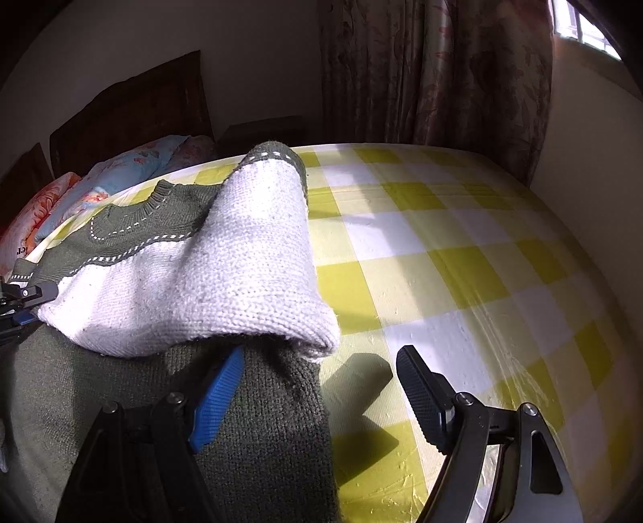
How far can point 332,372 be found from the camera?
12.7cm

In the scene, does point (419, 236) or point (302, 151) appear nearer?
point (419, 236)

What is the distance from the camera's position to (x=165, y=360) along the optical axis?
0.378 feet

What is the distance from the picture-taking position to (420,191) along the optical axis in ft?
0.80

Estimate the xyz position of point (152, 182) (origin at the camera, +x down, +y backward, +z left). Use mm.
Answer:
(-160, -309, 270)

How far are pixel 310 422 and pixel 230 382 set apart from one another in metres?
0.04

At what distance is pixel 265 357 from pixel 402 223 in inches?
6.33

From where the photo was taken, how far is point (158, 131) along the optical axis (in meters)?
1.11

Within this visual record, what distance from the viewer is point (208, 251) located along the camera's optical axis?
0.11 meters

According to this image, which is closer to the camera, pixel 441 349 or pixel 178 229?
pixel 441 349

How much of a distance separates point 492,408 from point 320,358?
0.08m

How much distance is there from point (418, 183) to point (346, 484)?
0.945 feet

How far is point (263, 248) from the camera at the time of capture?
109mm

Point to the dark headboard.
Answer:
[133, 109]

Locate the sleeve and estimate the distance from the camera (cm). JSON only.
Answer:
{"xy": [225, 278], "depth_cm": 9.5}

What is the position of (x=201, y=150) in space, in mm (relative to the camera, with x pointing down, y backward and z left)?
(-703, -1091, 640)

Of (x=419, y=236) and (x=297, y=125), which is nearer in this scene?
(x=419, y=236)

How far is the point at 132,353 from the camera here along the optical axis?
0.11 m

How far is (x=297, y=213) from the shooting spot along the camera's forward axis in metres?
0.14
